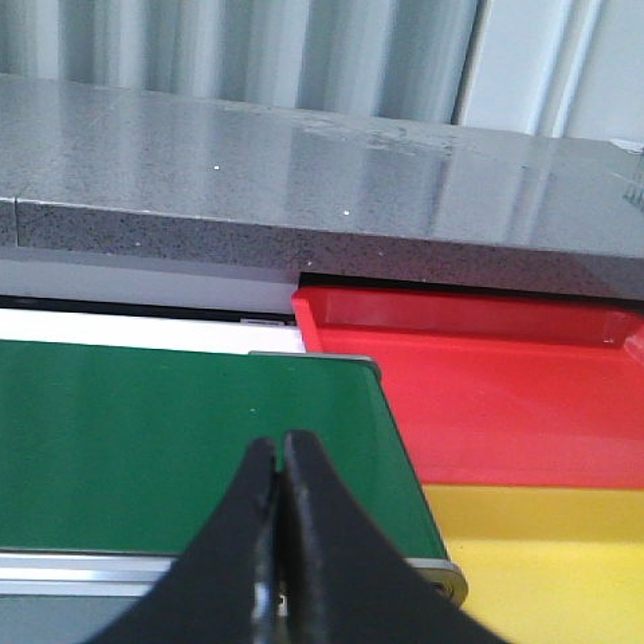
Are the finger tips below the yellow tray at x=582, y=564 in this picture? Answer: no
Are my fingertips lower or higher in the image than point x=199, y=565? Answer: higher
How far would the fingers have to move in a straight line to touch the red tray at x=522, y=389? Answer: 44.3 cm
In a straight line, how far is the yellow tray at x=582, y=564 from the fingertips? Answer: 30.8 cm
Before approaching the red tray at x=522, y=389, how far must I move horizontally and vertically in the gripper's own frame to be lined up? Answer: right 18.5 cm, then down 17.1 cm
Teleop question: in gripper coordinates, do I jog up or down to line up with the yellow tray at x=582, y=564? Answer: down
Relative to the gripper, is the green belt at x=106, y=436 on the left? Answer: yes
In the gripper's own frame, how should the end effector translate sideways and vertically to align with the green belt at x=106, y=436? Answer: left 8.2 cm, then down 9.1 cm
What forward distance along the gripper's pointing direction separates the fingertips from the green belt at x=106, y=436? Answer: 16.4 cm
